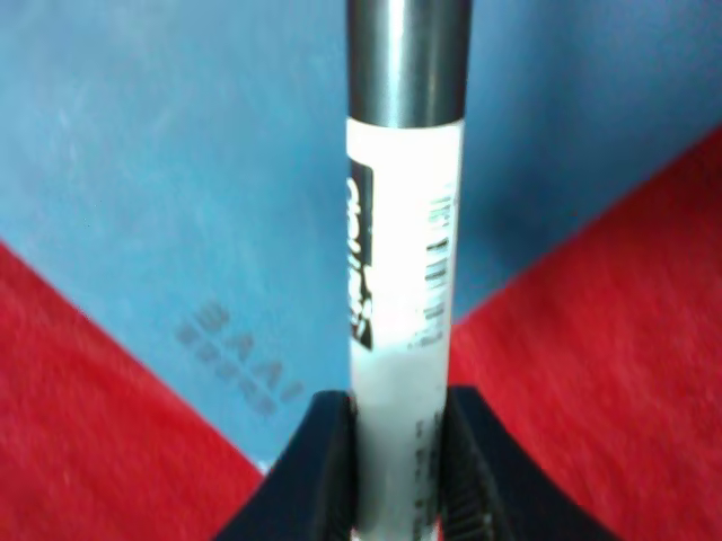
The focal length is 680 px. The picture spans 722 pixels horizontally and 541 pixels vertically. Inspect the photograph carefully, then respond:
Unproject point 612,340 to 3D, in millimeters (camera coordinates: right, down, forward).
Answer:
(73, 22, 198)

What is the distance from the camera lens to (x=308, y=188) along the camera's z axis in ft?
0.642

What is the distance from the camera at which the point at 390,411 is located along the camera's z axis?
4.07 inches

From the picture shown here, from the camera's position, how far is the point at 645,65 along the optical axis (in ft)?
0.575

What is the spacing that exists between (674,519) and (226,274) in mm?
159

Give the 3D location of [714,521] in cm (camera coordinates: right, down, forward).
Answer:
(11.2, 8.1, 21.7)

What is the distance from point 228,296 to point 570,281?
0.327ft

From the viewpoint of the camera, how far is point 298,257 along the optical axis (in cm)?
20.1

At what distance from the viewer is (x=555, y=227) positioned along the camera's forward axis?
18.9 centimetres

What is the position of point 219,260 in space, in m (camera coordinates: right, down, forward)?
(-0.042, -0.001, 0.205)

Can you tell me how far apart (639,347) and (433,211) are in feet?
0.437

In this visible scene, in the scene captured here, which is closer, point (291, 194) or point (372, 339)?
point (372, 339)

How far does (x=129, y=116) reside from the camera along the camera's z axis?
0.649 ft

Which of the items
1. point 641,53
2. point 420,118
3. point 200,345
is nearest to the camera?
point 420,118

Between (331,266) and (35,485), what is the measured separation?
13.3 centimetres

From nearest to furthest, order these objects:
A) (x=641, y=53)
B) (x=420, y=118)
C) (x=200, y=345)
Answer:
(x=420, y=118), (x=641, y=53), (x=200, y=345)

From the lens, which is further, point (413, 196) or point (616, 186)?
point (616, 186)

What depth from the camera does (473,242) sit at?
19.2 cm

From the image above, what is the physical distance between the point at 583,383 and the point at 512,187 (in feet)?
0.207

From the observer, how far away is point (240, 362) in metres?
0.213

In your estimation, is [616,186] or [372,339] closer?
[372,339]

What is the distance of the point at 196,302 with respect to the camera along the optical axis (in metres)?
0.210

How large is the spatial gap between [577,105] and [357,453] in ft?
0.377
